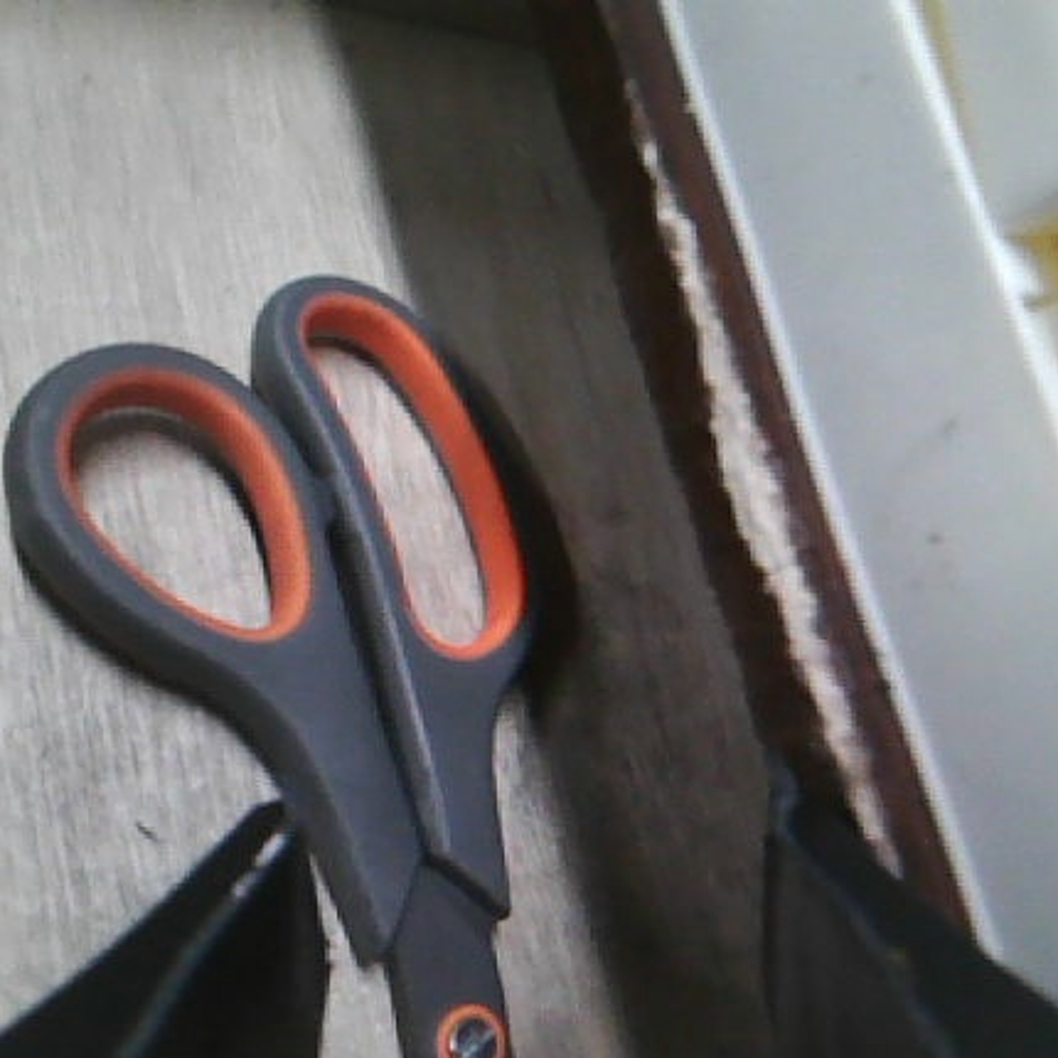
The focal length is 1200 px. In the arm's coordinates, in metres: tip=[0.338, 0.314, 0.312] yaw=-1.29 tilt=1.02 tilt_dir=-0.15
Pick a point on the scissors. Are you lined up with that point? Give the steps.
Scissors: pixel (367, 712)
Where the gripper would land if it went straight down: (320, 999)
Offset right in the picture ~ 0.000 m
Offset up in the picture ~ 0.037 m
Picture right, in the arm's axes = (cos(yaw), sin(yaw)) = (cos(-1.29), sin(-1.29)) = (0.277, -0.961)
Picture up, in the arm's axes = (-sin(yaw), cos(yaw)) = (0.961, 0.277)
Move = offset right * picture right + offset up * picture up = 0.000 * (0.277, -0.961) + 0.037 * (0.961, 0.277) = (0.036, 0.010) m
Target = tip + move = (0.338, 0.314) + (0.036, 0.010) = (0.374, 0.324) m
Length of the move = sqrt(0.036**2 + 0.010**2) = 0.037 m
Lined up (within 0.02 m)? 0.037 >= 0.02, so no
